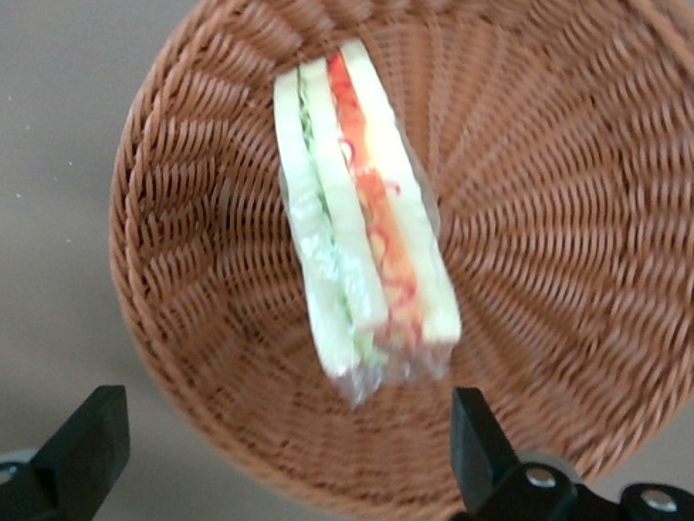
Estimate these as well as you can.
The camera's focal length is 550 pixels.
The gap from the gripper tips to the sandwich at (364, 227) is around 64 millimeters.
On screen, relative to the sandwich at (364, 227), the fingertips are lower.
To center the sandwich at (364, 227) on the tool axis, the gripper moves 23 millimeters right and 43 millimeters up.
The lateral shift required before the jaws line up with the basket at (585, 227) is 144 millimeters right.
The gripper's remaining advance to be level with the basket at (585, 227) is 128 millimeters.
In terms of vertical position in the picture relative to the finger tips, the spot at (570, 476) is further down.
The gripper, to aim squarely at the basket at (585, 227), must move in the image up.
